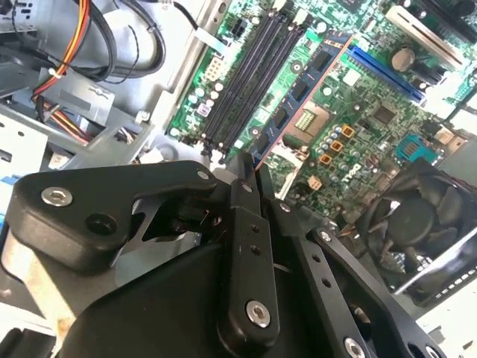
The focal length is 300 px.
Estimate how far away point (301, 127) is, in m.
0.307
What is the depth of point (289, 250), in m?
0.095
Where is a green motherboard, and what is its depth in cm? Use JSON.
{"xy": [338, 156], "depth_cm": 32.4}
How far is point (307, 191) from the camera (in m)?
0.345
